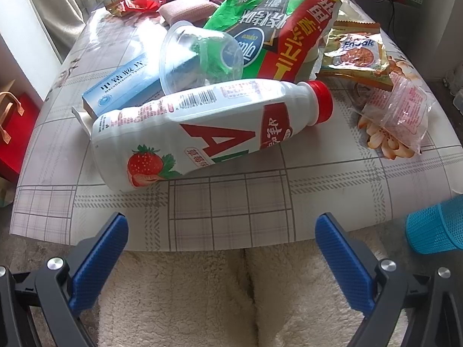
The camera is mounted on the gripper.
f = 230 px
Q: Any idea how wide the bottle @ (171, 136) is?
A: Around 5.7 centimeters, I'd say.
Q: How far away does the chip bag @ (284, 2) sit from the point where this was shot?
A: It's 21.4 centimeters away.
Q: For the log: distance between the chip bag @ (284, 2) and the bottle @ (171, 136)?
A: Close to 20.0 centimeters.
